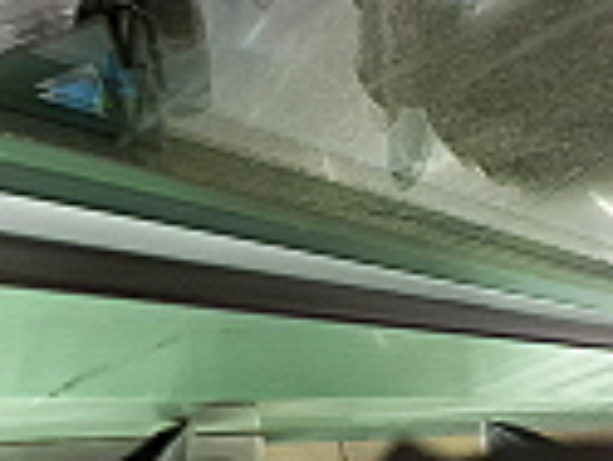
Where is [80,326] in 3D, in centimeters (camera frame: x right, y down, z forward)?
(-8.9, 3.8, 17.0)

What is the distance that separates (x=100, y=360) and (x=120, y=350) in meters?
0.015

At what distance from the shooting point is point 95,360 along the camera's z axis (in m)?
0.195

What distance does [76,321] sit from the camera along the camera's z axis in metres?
0.167

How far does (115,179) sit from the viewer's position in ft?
0.510

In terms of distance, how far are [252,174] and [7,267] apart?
9.2cm

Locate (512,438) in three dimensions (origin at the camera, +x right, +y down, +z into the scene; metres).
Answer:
(0.045, 0.046, 0.100)

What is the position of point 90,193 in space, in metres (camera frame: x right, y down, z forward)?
(-0.077, -0.013, 0.154)

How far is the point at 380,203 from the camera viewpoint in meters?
0.215

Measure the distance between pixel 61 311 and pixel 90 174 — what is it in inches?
2.09

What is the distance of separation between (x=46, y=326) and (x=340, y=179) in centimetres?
13.6

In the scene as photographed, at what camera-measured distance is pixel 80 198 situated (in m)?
0.153

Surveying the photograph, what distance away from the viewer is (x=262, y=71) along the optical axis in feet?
0.592

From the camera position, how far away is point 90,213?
6.08 inches

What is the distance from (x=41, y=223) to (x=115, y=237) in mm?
25

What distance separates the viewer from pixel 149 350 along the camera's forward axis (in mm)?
189

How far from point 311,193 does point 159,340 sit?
89 millimetres

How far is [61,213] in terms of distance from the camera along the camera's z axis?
15.1cm
